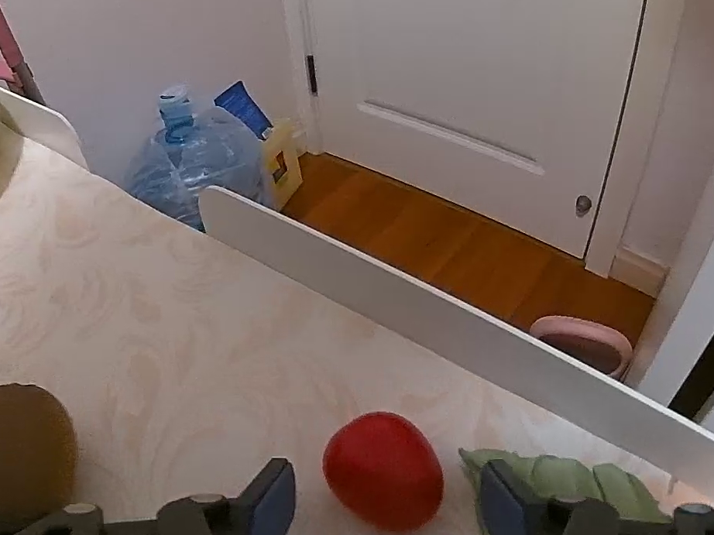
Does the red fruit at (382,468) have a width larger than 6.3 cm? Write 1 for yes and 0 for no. 0
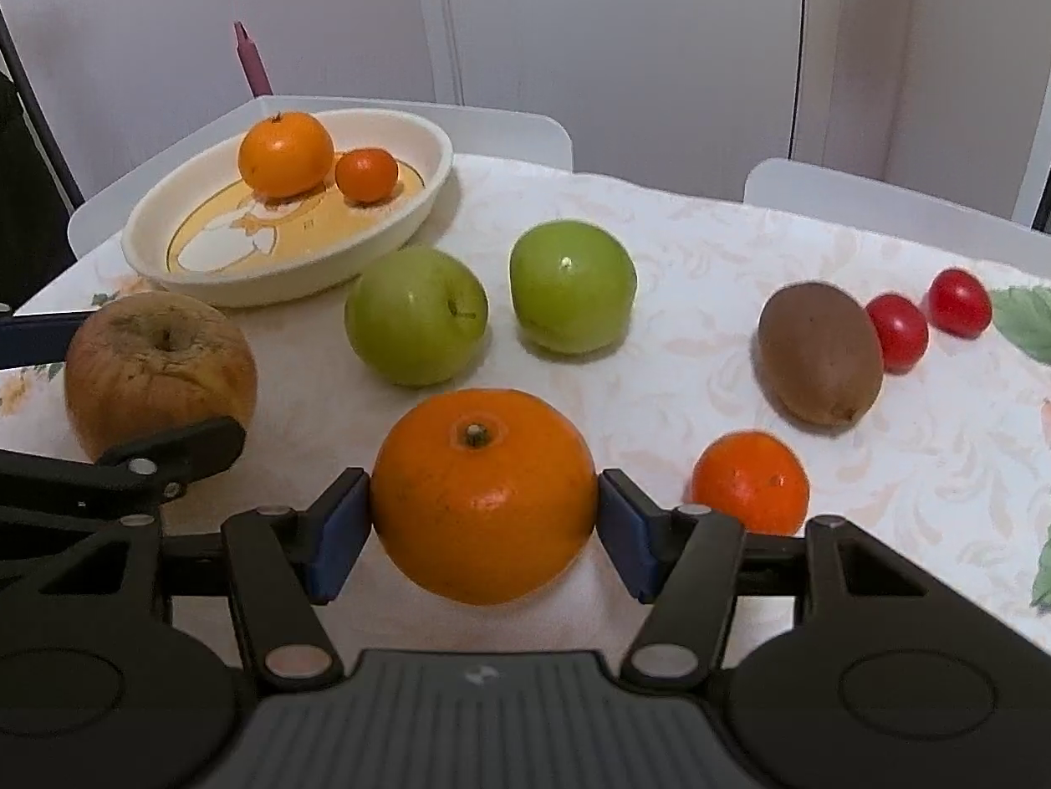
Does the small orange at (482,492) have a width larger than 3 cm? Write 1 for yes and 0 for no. 1
